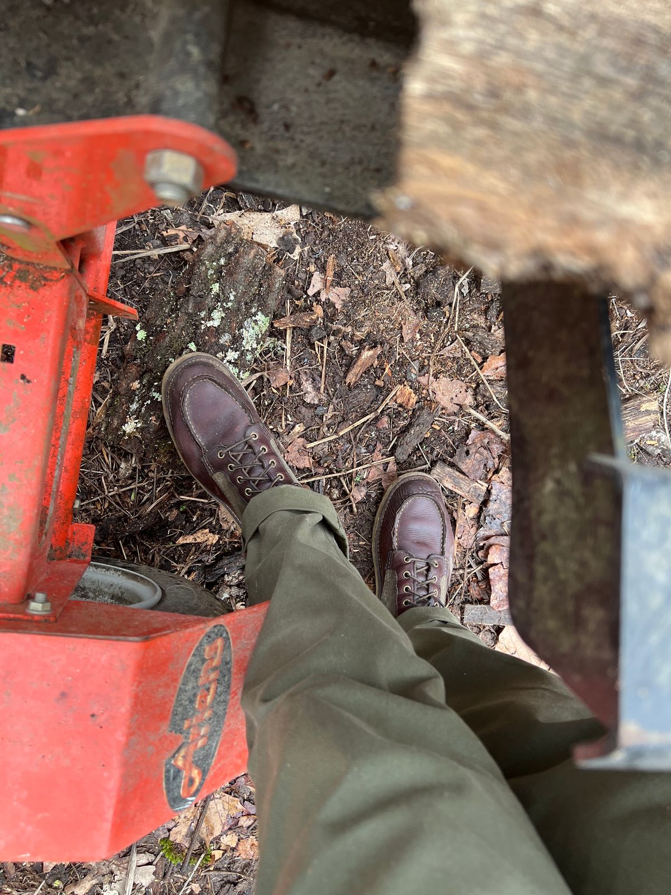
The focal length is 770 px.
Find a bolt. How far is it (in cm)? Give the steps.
Position in the image: (173, 175)
Edges: (147, 158), (198, 192)
Size in pixels = √((198 − 147)² + (192 − 158)²) = 61 px
Real size ≈ 3.5 cm
Depth = focal length × real size ÷ size in pixels = 770 × 3.5 ÷ 61 = 44.2 cm
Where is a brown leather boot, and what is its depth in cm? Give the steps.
Position in the image: (221, 433)
Edges: (178, 358), (257, 492)
Size in pixels = √((257 − 178)² + (492 − 358)²) = 156 px
Real size ≈ 20.0 cm
Depth = focal length × real size ÷ size in pixels = 770 × 20.0 ÷ 156 = 98.7 cm
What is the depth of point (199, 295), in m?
0.952
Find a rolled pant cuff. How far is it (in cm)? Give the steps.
Position in the image: (291, 504)
Edges: (247, 505), (339, 519)
Size in pixels = √((339 − 247)² + (519 − 505)²) = 93 px
Real size ≈ 11.2 cm
Depth = focal length × real size ÷ size in pixels = 770 × 11.2 ÷ 93 = 92.7 cm
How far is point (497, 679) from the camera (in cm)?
78.4
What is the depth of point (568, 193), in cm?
42.7
